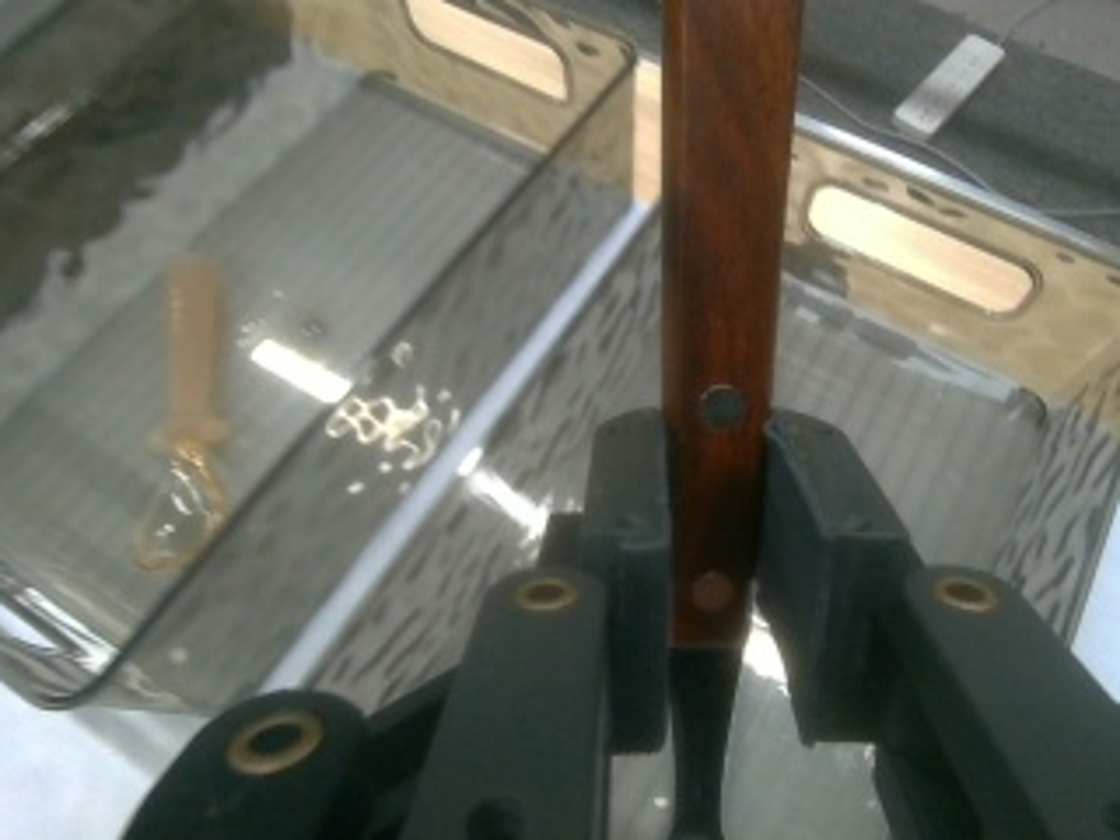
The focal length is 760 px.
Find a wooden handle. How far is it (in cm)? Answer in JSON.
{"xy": [733, 40], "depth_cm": 7.2}
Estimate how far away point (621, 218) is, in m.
0.328
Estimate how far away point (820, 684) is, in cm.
7.4
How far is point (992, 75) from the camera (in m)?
1.355
